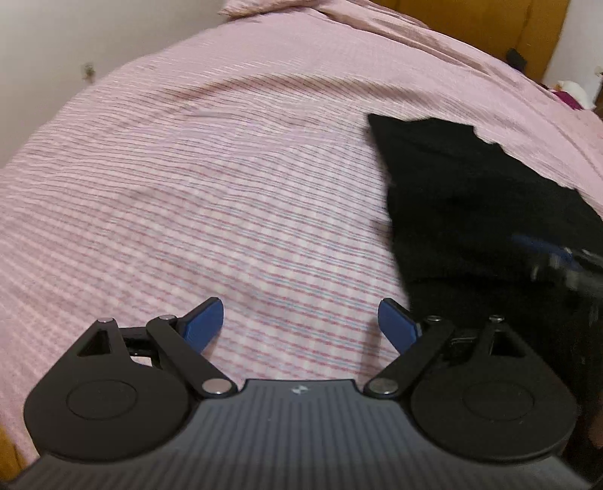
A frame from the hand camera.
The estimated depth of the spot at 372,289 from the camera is 17 cm.
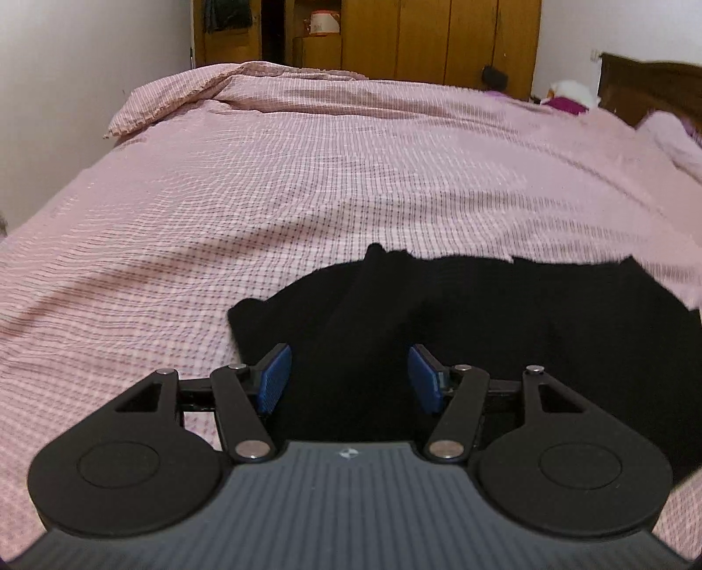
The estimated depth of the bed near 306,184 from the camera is 39 cm.
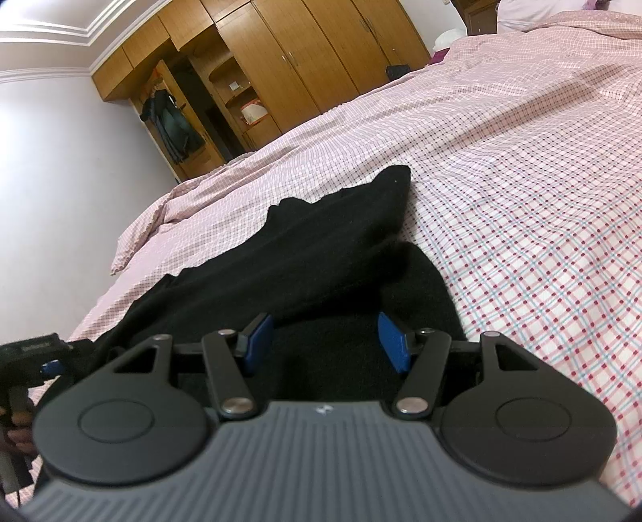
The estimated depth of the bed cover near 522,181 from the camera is 18 cm.
